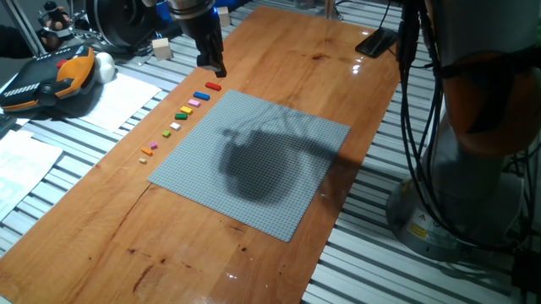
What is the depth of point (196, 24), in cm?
70.5
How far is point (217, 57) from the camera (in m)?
0.785
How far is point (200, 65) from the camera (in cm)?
75.3
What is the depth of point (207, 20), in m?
0.707
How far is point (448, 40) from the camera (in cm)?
49.1
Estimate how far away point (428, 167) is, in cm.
69.2
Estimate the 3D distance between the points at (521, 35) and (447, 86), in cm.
9.8
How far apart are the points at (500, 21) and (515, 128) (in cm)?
13.2
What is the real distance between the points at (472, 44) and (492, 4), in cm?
4.7
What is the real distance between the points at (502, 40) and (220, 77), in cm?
53.6
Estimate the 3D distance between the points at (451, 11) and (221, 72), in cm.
48.3
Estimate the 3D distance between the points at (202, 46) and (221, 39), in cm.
8.7
